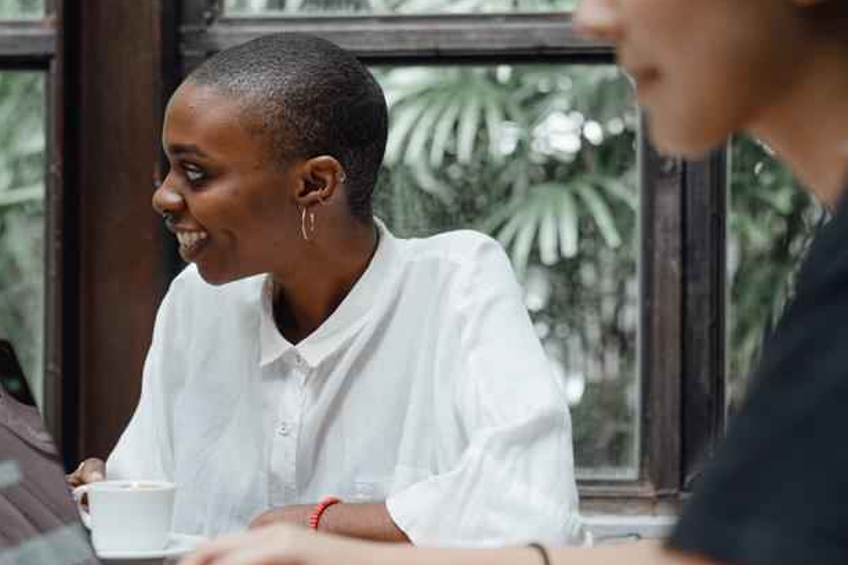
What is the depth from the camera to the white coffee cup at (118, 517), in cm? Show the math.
Opposite edges: (74, 492), (174, 492)
Physical span across the line of sight ~ 8.8 cm
Apparent span = 174 - 74 = 100 px
Focal length ~ 1410 px
Depth = focal length * physical span / apparent span = 1410 * 8.8 / 100 = 124.1 cm
